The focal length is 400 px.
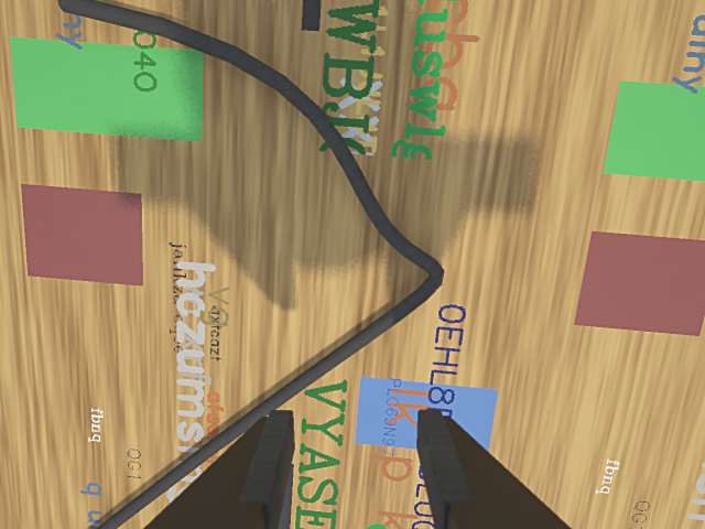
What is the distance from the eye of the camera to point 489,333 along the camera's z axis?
0.136m

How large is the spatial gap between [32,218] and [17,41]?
0.055m

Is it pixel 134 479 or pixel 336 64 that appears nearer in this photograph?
pixel 336 64

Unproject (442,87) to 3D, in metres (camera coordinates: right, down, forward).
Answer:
(0.027, -0.054, 0.123)

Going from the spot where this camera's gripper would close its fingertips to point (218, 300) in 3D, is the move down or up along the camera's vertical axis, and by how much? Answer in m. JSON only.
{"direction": "up", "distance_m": 0.030}

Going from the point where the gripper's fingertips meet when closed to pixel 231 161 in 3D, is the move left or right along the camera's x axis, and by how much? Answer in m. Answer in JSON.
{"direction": "left", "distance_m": 0.040}

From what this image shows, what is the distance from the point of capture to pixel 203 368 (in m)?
0.143

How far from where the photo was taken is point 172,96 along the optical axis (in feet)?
0.415

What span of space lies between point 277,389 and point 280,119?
9.2 centimetres

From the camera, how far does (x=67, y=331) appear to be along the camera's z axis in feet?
0.469

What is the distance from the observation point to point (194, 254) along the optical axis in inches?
5.34

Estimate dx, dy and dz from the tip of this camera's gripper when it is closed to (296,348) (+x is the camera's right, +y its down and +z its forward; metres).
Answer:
(-0.020, -0.012, 0.038)

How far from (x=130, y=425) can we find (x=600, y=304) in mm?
171

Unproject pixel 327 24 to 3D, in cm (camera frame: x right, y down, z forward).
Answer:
(-0.7, -7.2, 12.1)

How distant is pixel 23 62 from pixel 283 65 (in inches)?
3.26

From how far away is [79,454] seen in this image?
152mm

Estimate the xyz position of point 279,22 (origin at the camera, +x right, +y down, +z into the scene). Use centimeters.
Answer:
(-2.2, -7.3, 12.1)

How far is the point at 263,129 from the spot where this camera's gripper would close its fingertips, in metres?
0.093

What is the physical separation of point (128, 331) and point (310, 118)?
0.097 metres

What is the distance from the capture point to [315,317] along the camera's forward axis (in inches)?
5.43

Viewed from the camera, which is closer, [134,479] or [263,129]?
[263,129]

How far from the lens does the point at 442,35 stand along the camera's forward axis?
12.0 cm

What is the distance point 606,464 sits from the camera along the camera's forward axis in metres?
0.143

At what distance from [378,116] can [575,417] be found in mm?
122
